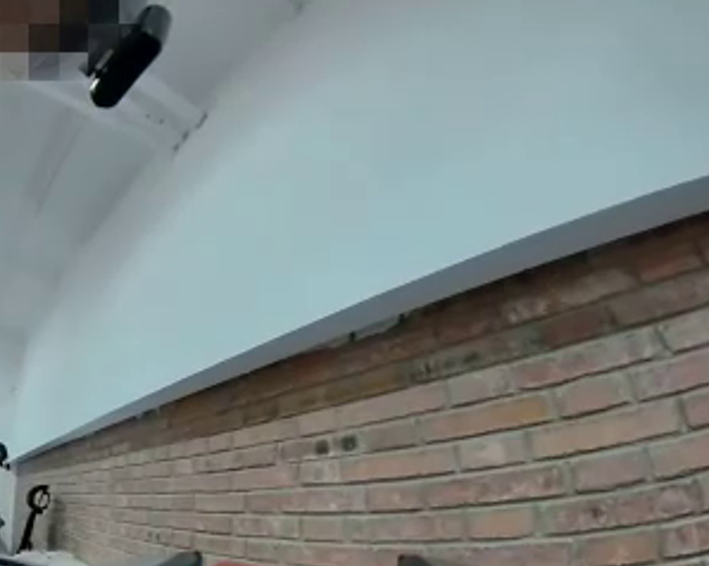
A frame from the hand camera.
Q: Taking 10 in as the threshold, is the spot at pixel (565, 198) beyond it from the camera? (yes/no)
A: Yes
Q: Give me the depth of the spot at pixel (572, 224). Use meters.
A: I'd estimate 0.507 m.
